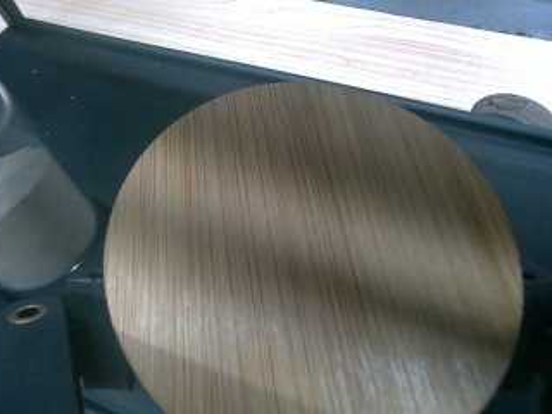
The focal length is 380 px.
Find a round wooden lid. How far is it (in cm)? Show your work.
Position in the image: (314, 269)
Endpoints: (106, 247), (516, 250)
Size in the image = sqrt((516 - 106)**2 + (250 - 247)**2) = 410 px
Actual size ~ 7.5 cm
Depth = focal length * actual size / size in the image = 380 * 7.5 / 410 = 7.0 cm
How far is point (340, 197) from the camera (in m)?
0.072
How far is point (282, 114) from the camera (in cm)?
8.1
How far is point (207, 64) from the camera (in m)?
0.223
